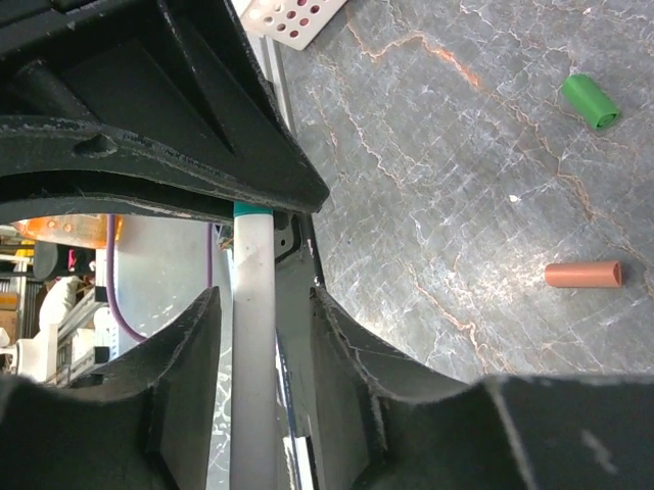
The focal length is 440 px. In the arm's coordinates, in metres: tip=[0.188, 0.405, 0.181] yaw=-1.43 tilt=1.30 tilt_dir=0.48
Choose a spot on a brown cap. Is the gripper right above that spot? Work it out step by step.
Brown cap: pixel (579, 275)
Spot straight below the gripper: (495, 322)
Gap right in the picture: about 0.049 m
Gap up in the picture: about 0.019 m
Picture right, in the arm's axes = (cos(yaw), sin(yaw)) = (cos(-1.43), sin(-1.43)) = (0.140, -0.990)
Picture up, in the arm's axes = (-sin(yaw), cos(yaw)) = (0.990, 0.140)
Move = gap right * picture right + gap up * picture up = 0.049 * (0.140, -0.990) + 0.019 * (0.990, 0.140) = (0.026, -0.046) m
New position = tip + move = (0.188, 0.405) + (0.026, -0.046) = (0.214, 0.359) m
Length of the move = sqrt(0.026^2 + (-0.046)^2) = 0.053 m
Lined up (within 0.02 m)? 0.053 >= 0.02, so no
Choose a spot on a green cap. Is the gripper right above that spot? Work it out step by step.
Green cap: pixel (589, 101)
Spot straight below the gripper: (495, 322)
Gap right in the picture: about 0.067 m
Gap up in the picture: about 0.107 m
Picture right, in the arm's axes = (cos(yaw), sin(yaw)) = (cos(-1.43), sin(-1.43)) = (0.140, -0.990)
Picture up, in the arm's axes = (-sin(yaw), cos(yaw)) = (0.990, 0.140)
Move = gap right * picture right + gap up * picture up = 0.067 * (0.140, -0.990) + 0.107 * (0.990, 0.140) = (0.115, -0.051) m
New position = tip + move = (0.188, 0.405) + (0.115, -0.051) = (0.303, 0.354) m
Length of the move = sqrt(0.115^2 + (-0.051)^2) = 0.126 m
Lined up (within 0.02 m)? 0.126 >= 0.02, so no
